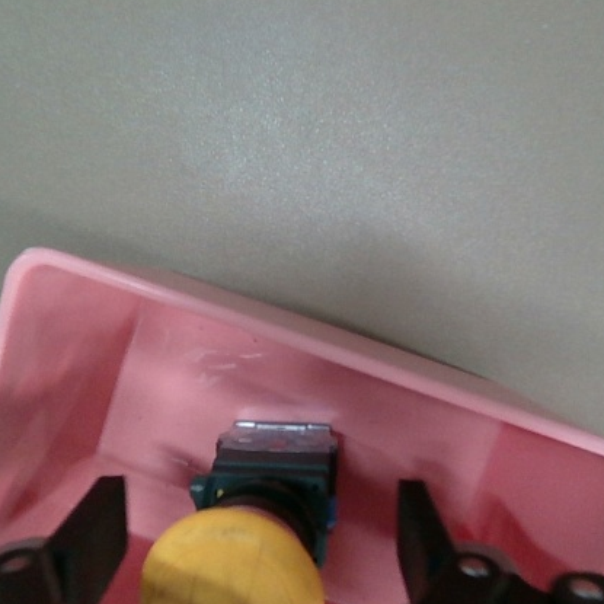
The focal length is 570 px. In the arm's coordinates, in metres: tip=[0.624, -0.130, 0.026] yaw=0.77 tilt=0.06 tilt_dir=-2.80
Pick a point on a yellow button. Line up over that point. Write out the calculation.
Yellow button: pixel (237, 587)
Where the gripper would land: (266, 502)
Offset right in the image: about 0.001 m
Offset up in the image: about 0.008 m, ignoring height (the point only appears below the landing spot because of the viewpoint)
Image right, in the arm's axes = (cos(yaw), sin(yaw)) = (cos(0.77), sin(0.77)) = (0.718, 0.696)
Image up, in the arm's axes = (-sin(yaw), cos(yaw)) = (-0.696, 0.718)
Move = offset right * image right + offset up * image up = 0.001 * (0.718, 0.696) + 0.008 * (-0.696, 0.718) = (-0.005, 0.006) m
Target = tip + move = (0.624, -0.130) + (-0.005, 0.006) = (0.619, -0.124) m
Distance to move = sqrt((-0.005)^2 + 0.006^2) = 0.008 m
Lined up before moving (within 0.02 m)? 0.008 < 0.02, so yes
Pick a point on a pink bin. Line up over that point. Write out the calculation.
Pink bin: pixel (53, 384)
Where the gripper would land: (266, 502)
Offset right in the image: about -0.054 m
Offset up in the image: about 0.039 m
Image right, in the arm's axes = (cos(yaw), sin(yaw)) = (cos(0.77), sin(0.77)) = (0.718, 0.696)
Image up, in the arm's axes = (-sin(yaw), cos(yaw)) = (-0.696, 0.718)
Move = offset right * image right + offset up * image up = -0.054 * (0.718, 0.696) + 0.039 * (-0.696, 0.718) = (-0.066, -0.010) m
Target = tip + move = (0.624, -0.130) + (-0.066, -0.010) = (0.558, -0.140) m
Distance to move = sqrt((-0.066)^2 + (-0.010)^2) = 0.067 m
Lined up before moving (within 0.02 m)? 0.067 >= 0.02, so no
